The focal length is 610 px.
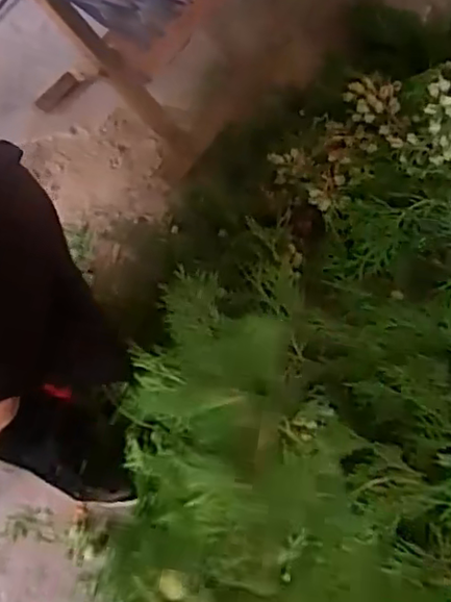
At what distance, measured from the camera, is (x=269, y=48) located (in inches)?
31.55

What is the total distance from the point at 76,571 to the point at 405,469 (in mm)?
318

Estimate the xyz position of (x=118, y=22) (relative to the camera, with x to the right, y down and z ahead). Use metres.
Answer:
(-0.108, -0.274, 0.560)

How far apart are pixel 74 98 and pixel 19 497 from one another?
46.8cm

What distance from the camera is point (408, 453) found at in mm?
504

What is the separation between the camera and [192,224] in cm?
75.5

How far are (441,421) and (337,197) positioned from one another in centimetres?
23.9

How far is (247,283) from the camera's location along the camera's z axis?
597 mm

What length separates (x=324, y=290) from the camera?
0.58 m

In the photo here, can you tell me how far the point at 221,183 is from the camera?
2.273 ft

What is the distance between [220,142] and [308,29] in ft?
0.76

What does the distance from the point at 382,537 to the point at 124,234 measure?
0.43 meters

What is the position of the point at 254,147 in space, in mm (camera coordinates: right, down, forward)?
(34, -183, 700)

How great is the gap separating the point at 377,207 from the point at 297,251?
0.09 m

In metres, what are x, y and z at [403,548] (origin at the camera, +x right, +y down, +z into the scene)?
(0.130, 0.167, 0.506)

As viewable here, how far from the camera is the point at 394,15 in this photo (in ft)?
2.62

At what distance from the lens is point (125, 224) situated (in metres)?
0.77

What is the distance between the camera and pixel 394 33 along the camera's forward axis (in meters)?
0.78
